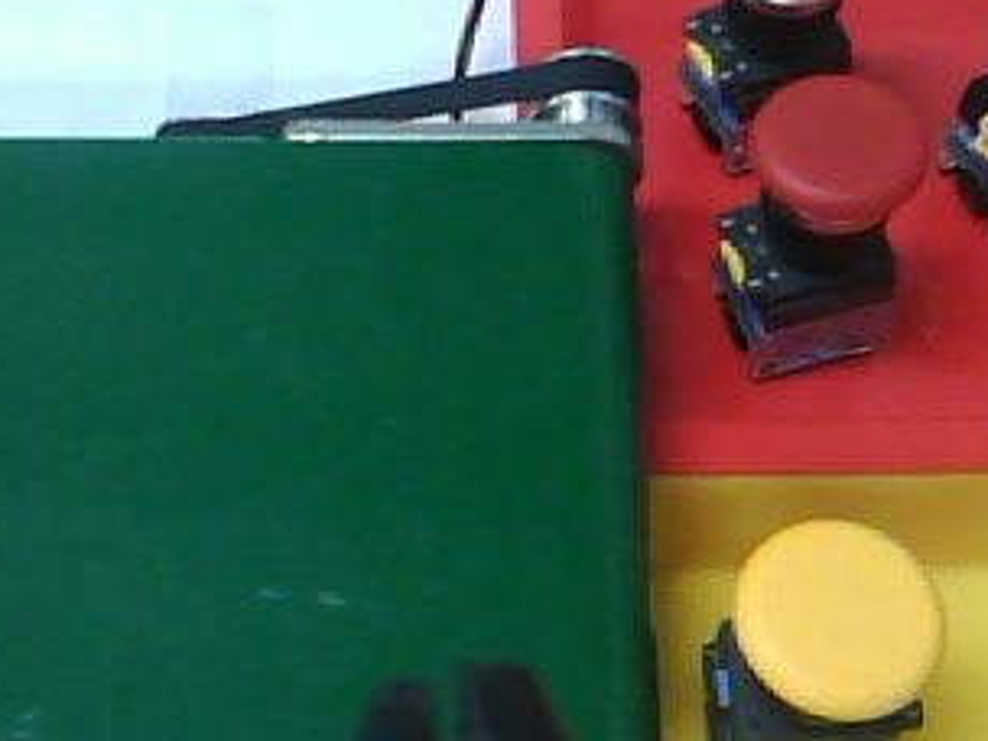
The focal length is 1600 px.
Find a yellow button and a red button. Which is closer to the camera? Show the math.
Yellow button: pixel (833, 612), depth ≈ 29.0 cm
Red button: pixel (843, 157), depth ≈ 33.9 cm
Depths: 29.0 < 33.9
Closer to the camera: yellow button
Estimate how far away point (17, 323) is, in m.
0.34
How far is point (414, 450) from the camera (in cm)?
32.0
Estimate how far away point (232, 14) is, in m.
0.47
